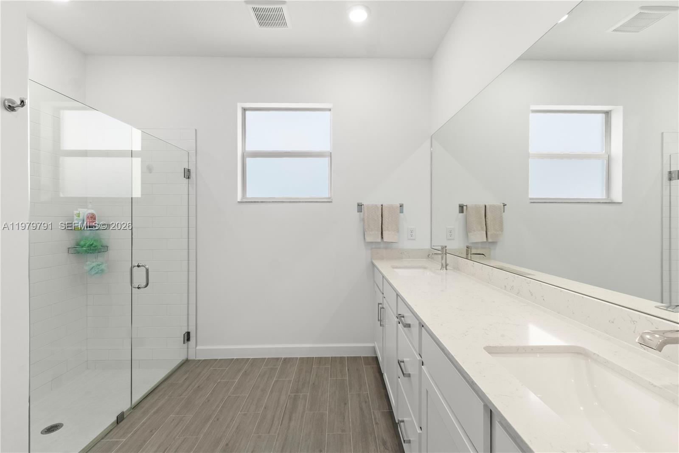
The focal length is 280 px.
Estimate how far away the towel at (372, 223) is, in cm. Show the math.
Edge pixels: (372, 203), (372, 242)
True size ≈ 36.0 cm
Size in pixels = 242 - 203 = 39 px
Distance = focal length × true size / size in pixels = 280 × 36.0 / 39 = 258.5 cm
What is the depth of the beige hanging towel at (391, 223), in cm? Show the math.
Edge pixels: (390, 203), (390, 242)
True size ≈ 36.1 cm
Size in pixels = 242 - 203 = 39 px
Distance = focal length × true size / size in pixels = 280 × 36.1 / 39 = 259.2 cm
